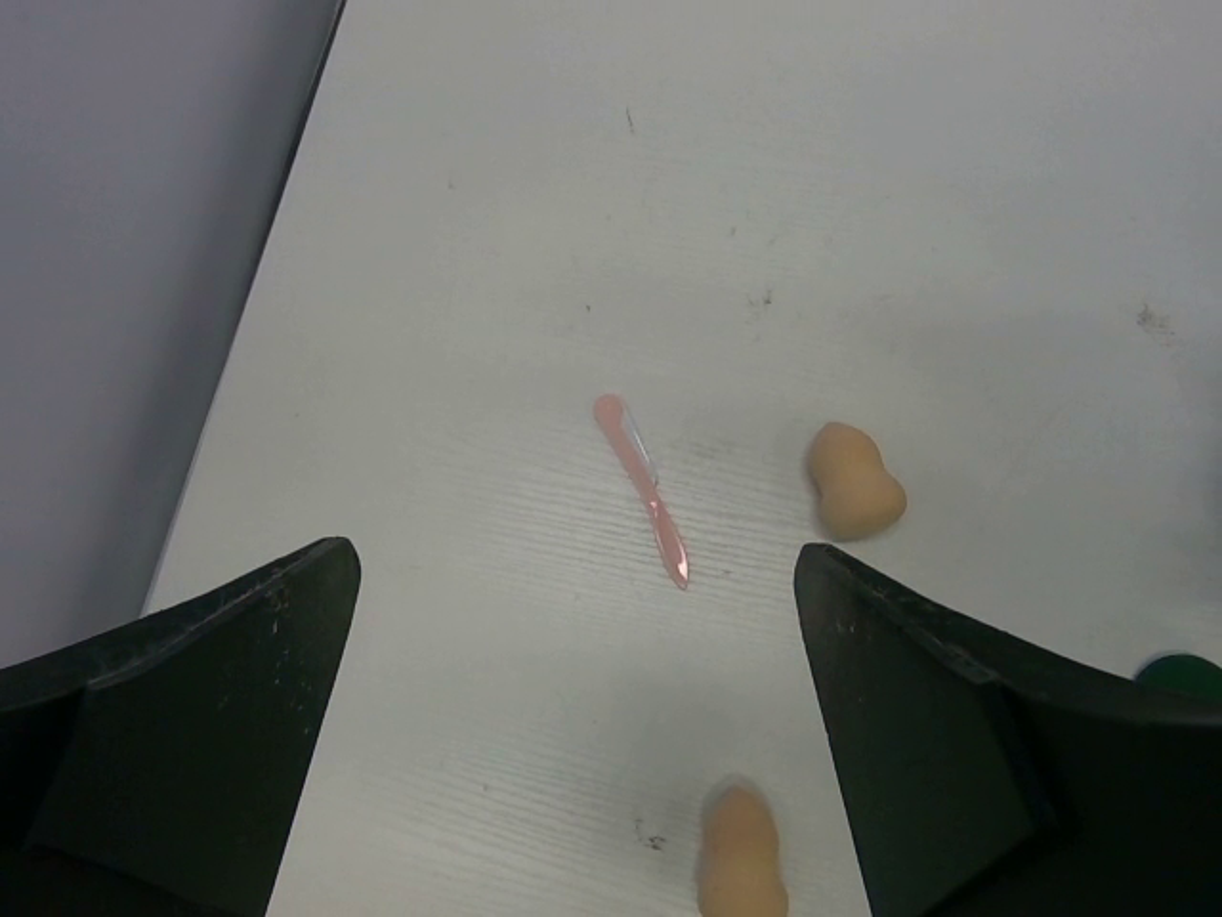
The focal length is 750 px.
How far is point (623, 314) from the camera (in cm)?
39.7
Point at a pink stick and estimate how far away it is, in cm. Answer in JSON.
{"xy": [644, 490], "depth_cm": 37.7}
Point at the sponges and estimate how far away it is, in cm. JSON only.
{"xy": [739, 853], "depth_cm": 31.4}
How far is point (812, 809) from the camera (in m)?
0.34
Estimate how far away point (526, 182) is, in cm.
42.0
